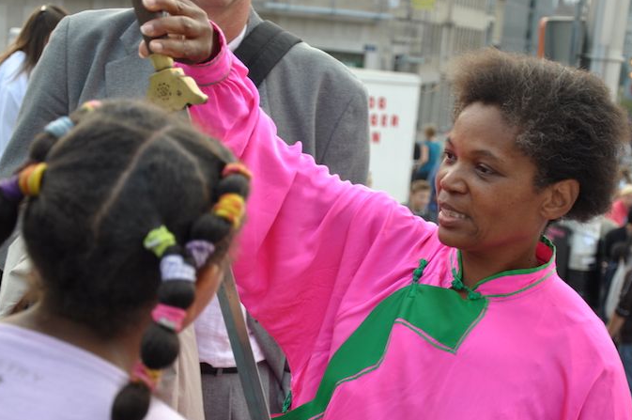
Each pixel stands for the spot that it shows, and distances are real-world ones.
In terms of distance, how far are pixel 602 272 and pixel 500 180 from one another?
738 centimetres

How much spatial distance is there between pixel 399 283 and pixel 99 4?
25270mm

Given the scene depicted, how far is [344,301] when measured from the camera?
2.33 metres

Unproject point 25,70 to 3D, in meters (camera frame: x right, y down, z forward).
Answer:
(-1.18, -0.56, 4.38)

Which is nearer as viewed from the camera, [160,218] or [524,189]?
[160,218]

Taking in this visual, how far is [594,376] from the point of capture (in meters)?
2.07

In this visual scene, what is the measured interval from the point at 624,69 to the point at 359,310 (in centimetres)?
605

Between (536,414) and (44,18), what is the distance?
9.70ft

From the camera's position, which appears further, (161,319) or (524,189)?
(524,189)

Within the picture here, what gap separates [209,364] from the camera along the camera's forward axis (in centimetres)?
247

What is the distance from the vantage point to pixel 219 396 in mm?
2491

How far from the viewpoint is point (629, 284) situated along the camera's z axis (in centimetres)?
733

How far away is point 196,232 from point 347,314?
1019mm

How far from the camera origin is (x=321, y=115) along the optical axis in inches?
110

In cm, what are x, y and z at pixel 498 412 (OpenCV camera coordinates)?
(35, 39, 205)

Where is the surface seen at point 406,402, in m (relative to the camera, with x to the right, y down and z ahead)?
(0.18, 0.38, 2.11)

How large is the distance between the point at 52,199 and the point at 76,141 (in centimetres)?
9

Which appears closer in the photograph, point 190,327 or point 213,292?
point 213,292

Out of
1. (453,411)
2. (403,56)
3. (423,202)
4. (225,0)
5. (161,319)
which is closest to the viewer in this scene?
(161,319)

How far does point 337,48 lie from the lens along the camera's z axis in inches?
1194

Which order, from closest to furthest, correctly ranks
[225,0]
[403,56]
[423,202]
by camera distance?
[225,0]
[423,202]
[403,56]

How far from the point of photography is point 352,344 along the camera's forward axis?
2245mm

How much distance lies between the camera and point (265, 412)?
1908 mm
